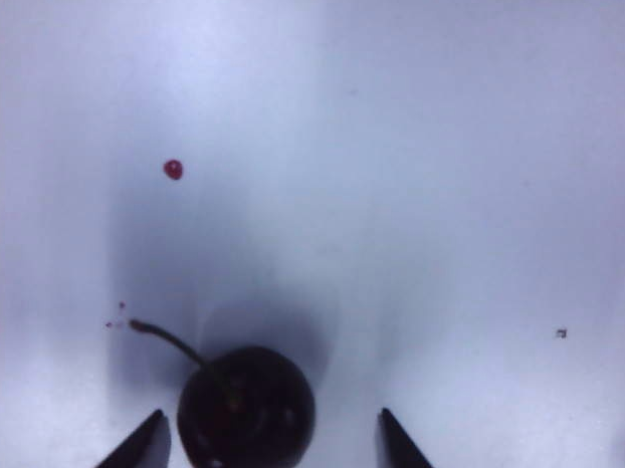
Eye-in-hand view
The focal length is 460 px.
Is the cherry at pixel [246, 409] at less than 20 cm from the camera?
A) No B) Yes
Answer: B
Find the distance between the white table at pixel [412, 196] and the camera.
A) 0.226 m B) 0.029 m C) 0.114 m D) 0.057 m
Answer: C
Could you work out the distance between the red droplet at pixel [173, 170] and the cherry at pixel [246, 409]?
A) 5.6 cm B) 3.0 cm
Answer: A
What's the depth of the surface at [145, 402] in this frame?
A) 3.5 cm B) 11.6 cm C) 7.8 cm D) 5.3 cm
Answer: B
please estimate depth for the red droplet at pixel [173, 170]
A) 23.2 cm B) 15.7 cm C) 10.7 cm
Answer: C
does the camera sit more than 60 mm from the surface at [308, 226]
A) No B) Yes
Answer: B
